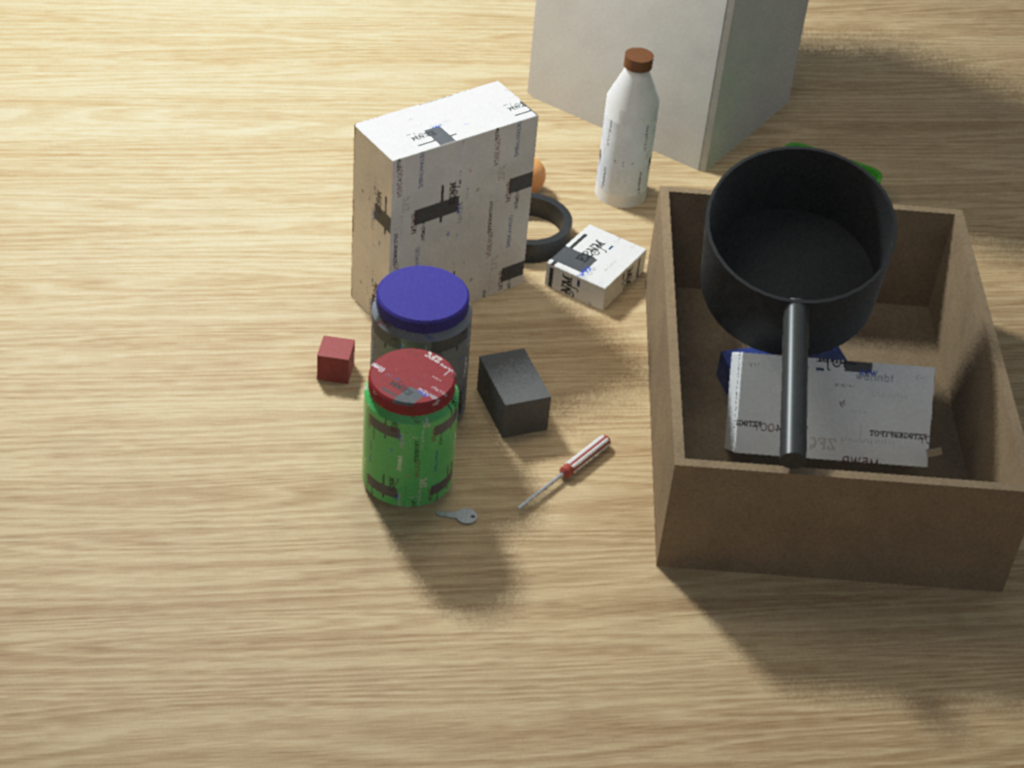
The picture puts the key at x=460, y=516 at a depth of 1.6 m.
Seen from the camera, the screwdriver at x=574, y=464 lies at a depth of 1.6 m.
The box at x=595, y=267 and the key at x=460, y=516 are 0.4 m apart.
